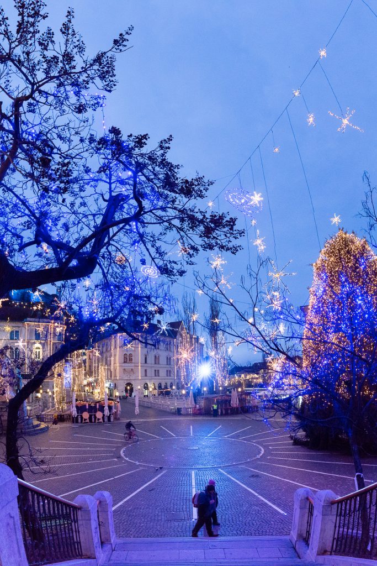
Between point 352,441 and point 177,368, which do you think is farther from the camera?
point 177,368

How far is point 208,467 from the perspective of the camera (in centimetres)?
1719

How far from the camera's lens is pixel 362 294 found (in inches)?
329

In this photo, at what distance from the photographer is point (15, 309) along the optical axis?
4875 cm

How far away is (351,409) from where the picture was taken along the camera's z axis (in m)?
7.49

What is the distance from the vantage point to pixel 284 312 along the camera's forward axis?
764 centimetres

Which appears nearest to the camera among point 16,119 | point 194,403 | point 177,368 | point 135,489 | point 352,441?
point 16,119

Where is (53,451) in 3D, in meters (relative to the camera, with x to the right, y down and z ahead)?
(-7.01, 8.78, 20.94)

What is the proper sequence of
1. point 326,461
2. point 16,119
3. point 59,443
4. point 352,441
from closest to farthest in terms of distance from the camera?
point 16,119 → point 352,441 → point 326,461 → point 59,443

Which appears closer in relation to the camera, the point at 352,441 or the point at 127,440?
the point at 352,441

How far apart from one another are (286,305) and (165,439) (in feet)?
65.3

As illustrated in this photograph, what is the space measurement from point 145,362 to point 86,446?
4821 cm

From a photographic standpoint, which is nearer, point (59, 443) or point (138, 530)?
point (138, 530)

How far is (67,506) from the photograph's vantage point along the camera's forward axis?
6633 millimetres

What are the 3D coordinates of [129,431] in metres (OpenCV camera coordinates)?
(-3.50, 8.77, 23.80)

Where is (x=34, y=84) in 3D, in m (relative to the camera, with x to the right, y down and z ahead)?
(-2.30, -2.96, 6.00)

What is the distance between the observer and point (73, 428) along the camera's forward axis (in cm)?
3006

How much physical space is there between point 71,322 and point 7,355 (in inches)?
71.1

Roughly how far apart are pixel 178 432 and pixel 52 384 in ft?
95.9

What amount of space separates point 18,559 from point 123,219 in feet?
15.8

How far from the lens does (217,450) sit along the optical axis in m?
21.1

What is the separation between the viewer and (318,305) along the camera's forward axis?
14.6 meters

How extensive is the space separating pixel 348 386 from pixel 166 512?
6923 millimetres
